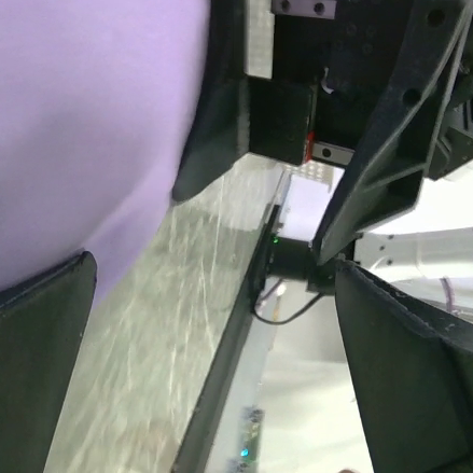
(1) I want to know how far the lavender cloth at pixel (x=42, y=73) is from the camera. [mm]
Solution: about 114 mm
(2) From the wrist camera, does the lavender cloth show up left or right of the gripper?
Solution: left
